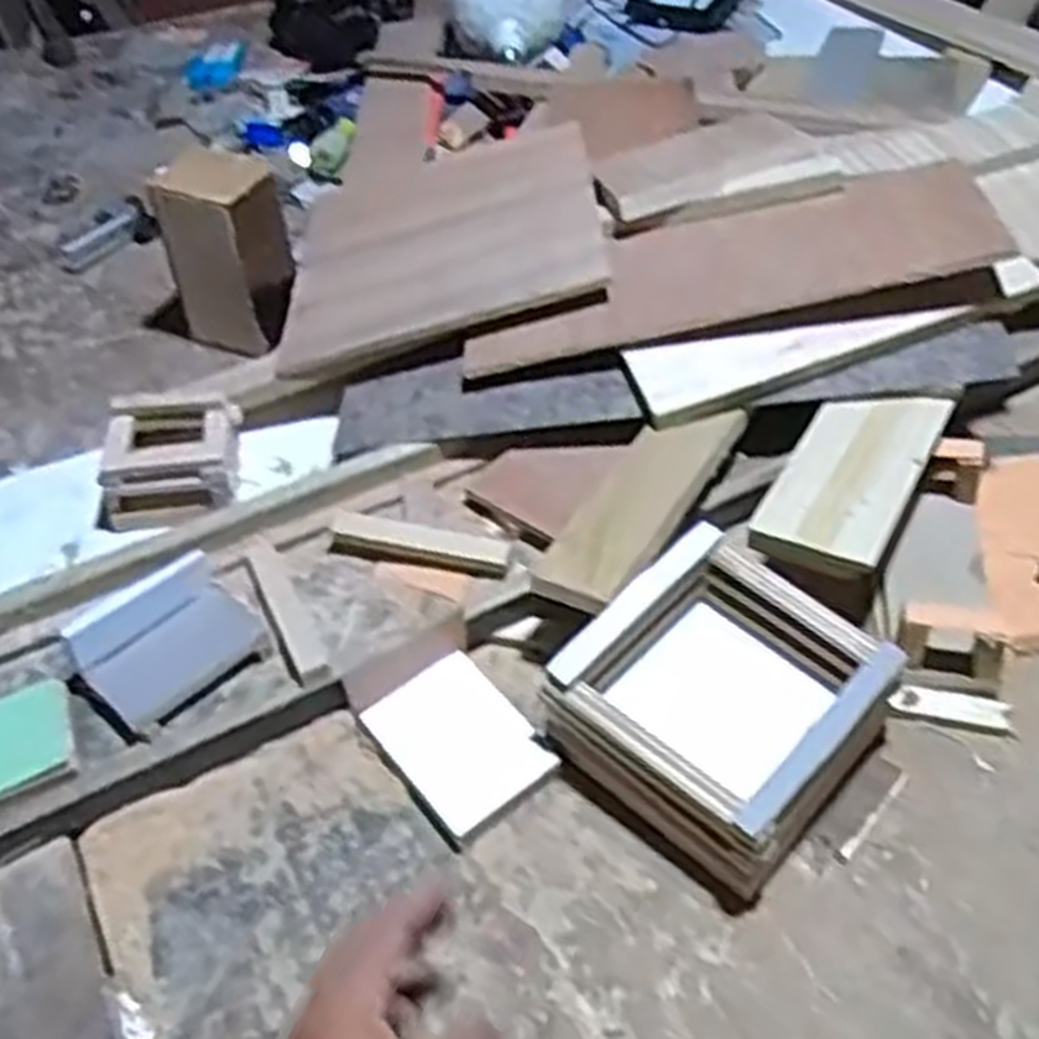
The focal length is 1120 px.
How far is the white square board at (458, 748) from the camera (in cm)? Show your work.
Edge pixels: (409, 680), (510, 806)
Real span ≈ 9.2 cm
Apparent span = √((510 − 409)² + (806 − 680)²) = 161 px
Depth = focal length × real span / apparent span = 1120 × 9.2 / 161 = 64.0 cm
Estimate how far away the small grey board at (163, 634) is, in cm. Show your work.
Edge pixels: (88, 698), (235, 596)
Real span ≈ 10.4 cm
Apparent span = √((235 − 88)² + (698 − 596)²) = 179 px
Depth = focal length × real span / apparent span = 1120 × 10.4 / 179 = 65.1 cm
